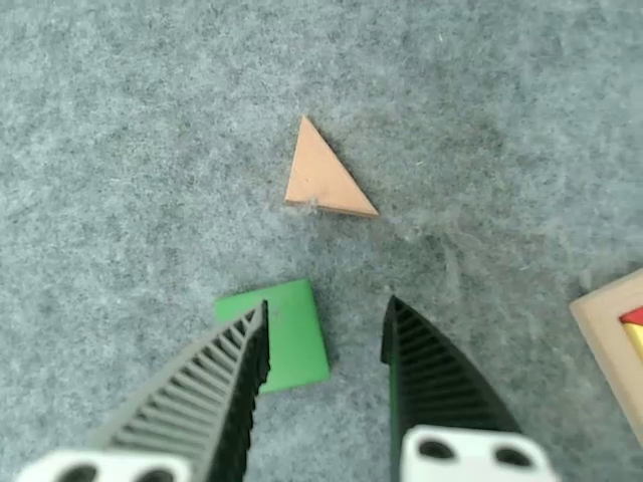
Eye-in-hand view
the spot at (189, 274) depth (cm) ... 15.3
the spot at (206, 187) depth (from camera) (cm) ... 15.4
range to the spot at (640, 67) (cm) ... 16.0
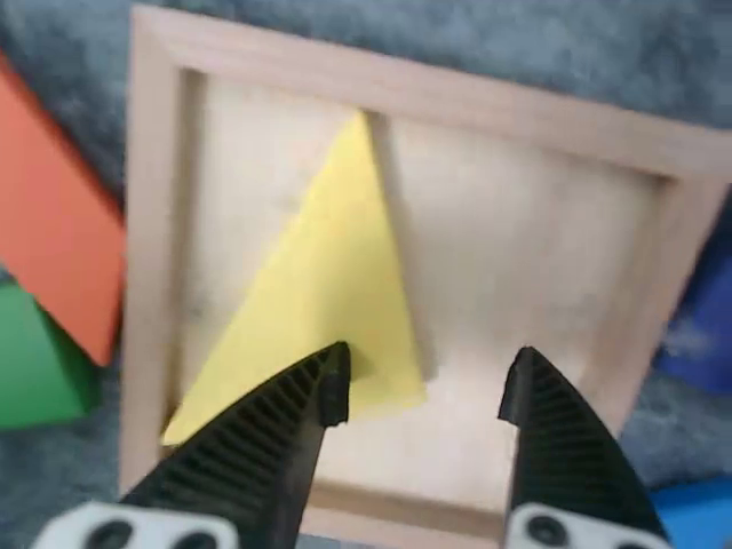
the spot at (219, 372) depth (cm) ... 15.1
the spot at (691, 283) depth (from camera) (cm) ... 12.5
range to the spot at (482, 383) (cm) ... 14.6
